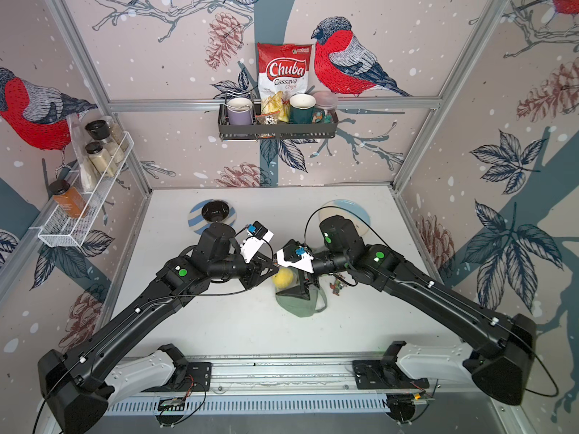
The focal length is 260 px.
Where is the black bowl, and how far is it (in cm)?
(212, 208), 107.6 cm
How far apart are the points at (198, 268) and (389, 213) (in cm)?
91.8
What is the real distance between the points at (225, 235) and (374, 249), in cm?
31.5
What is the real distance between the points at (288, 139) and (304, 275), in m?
0.686
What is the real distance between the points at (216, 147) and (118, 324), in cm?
83.6
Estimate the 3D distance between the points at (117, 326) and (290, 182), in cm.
97.7
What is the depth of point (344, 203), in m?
1.170
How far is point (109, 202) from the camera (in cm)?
99.5
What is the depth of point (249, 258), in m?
0.606
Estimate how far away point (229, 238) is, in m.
0.533
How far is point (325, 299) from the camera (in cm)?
85.9
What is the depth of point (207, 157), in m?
1.153
